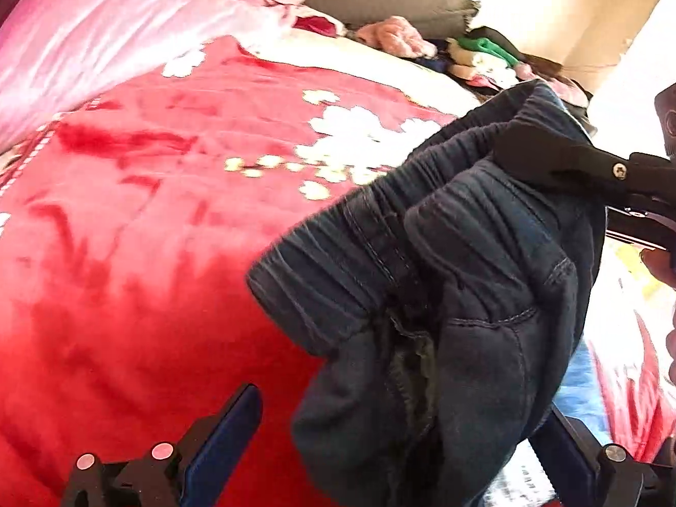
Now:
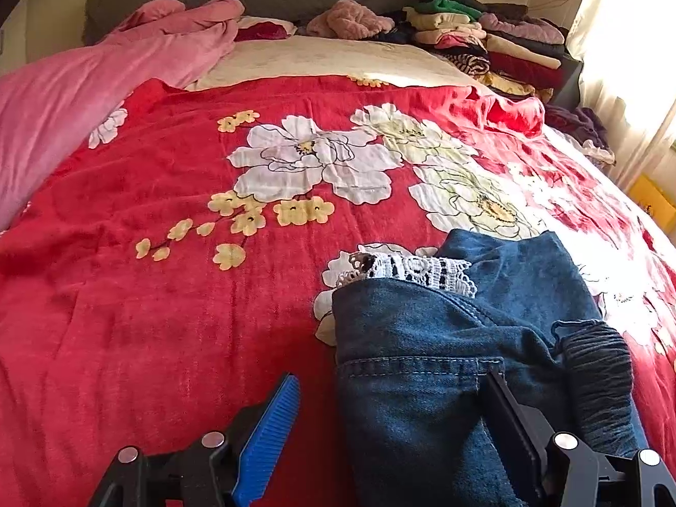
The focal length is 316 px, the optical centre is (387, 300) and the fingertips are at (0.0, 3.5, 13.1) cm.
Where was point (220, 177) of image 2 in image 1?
[304, 134]
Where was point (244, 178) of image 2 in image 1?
[323, 142]
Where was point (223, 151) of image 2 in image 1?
[306, 116]
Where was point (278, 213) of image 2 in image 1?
[352, 174]
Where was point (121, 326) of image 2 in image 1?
[212, 212]
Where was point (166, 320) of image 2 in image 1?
[261, 218]
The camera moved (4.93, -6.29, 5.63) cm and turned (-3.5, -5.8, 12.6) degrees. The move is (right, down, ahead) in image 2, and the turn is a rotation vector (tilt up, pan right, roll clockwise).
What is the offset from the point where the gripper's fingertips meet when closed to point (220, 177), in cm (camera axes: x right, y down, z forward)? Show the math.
Match in image 1: (304, 134)
Lens distortion: too large to triangulate
Depth: about 22.6 cm
Right of the camera: about -14.1 cm
Down from the camera: about -10.4 cm
From the fingertips = (right, down, depth) - fingertips = (-14.1, -10.4, 22.6) - (0.0, 3.5, 13.1) = (-14.1, -13.9, 9.5) cm
Between the fingers? no
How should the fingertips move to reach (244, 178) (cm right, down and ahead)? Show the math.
Match in image 1: (323, 142)
Lens distortion: too large to triangulate
Depth: about 23.0 cm
Right of the camera: about -11.9 cm
Down from the camera: about -10.1 cm
From the fingertips = (right, down, depth) - fingertips = (-11.9, -10.1, 23.0) - (0.0, 3.5, 13.1) = (-11.9, -13.6, 9.9) cm
Between the fingers? no
